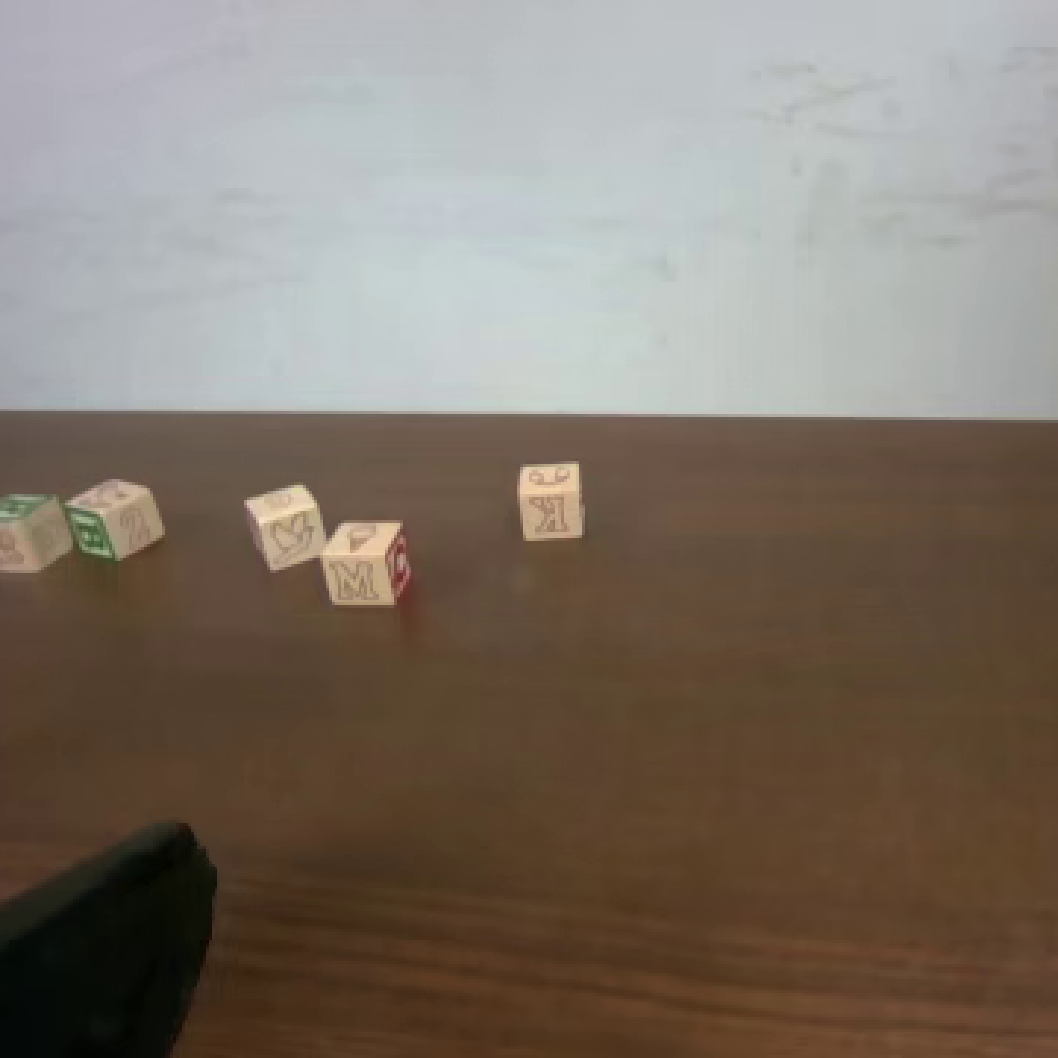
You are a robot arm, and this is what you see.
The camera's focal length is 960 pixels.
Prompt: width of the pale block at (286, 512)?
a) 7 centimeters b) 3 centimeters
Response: b

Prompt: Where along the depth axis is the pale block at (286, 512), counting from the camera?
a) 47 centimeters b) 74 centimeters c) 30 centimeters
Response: a

